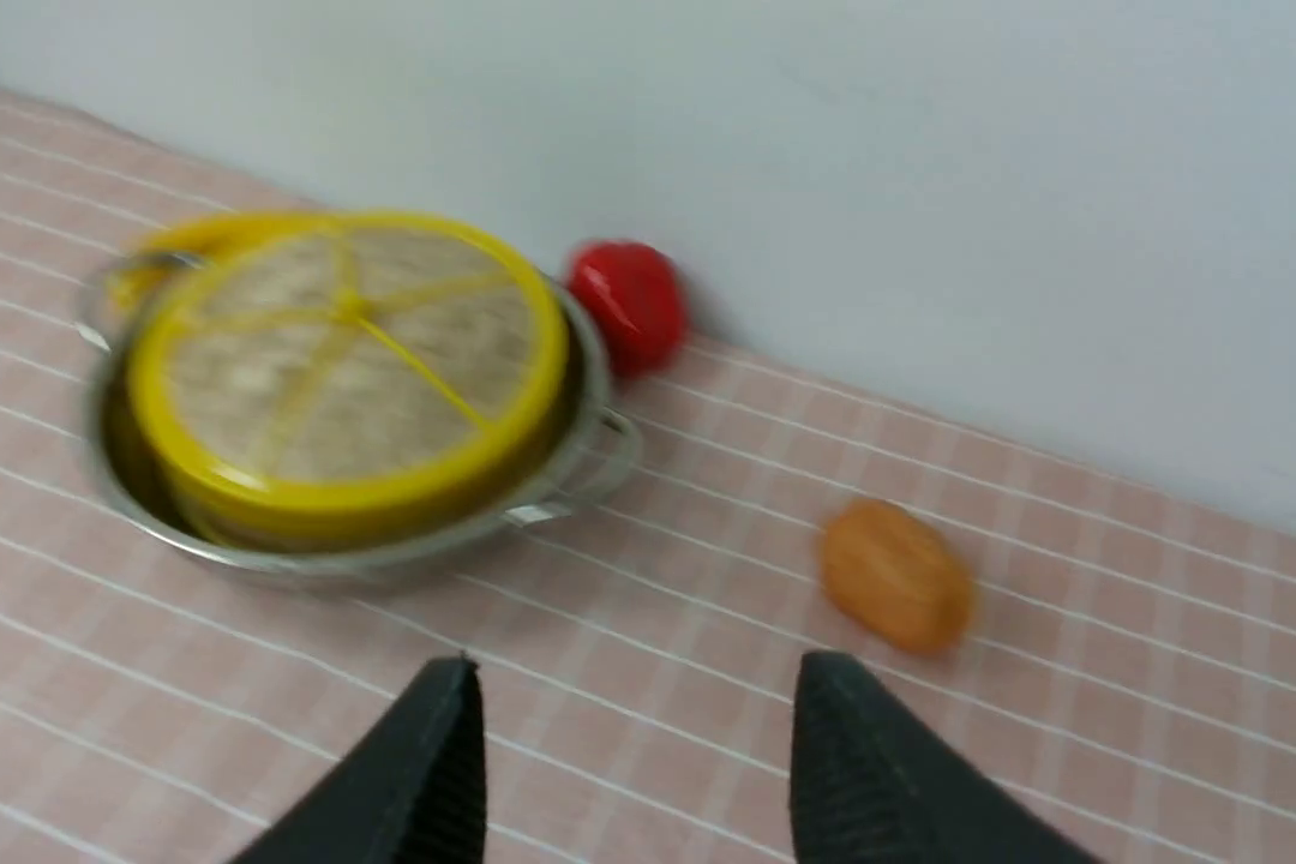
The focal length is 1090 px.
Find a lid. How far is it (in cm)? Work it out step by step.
Position in the image: (352, 355)
Opposite edges: (132, 364), (563, 364)
Size in the image = 563 − 132 = 431 px
Real size ≈ 23.3 cm
Depth = focal length × real size ÷ size in the image = 1090 × 23.3 ÷ 431 = 58.9 cm
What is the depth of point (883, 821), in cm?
8.7
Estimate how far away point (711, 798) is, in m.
0.516
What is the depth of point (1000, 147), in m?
0.588
